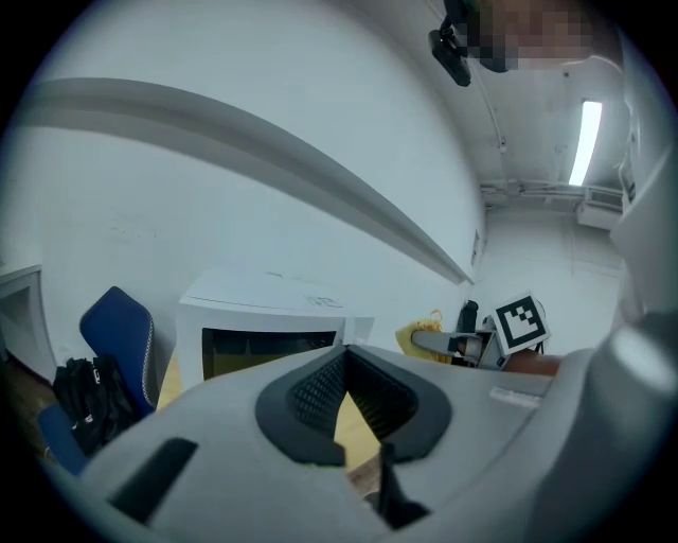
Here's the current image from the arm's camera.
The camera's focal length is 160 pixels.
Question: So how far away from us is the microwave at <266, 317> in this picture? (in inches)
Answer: Roughly 10.2in.

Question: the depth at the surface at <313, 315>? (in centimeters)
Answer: Roughly 31.8cm.

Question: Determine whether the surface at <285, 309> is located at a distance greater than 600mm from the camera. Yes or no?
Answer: No.

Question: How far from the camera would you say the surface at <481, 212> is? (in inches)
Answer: Roughly 84.1in.

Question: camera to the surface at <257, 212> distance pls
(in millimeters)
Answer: Roughly 584mm.

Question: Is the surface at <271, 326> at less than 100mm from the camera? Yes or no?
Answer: No.

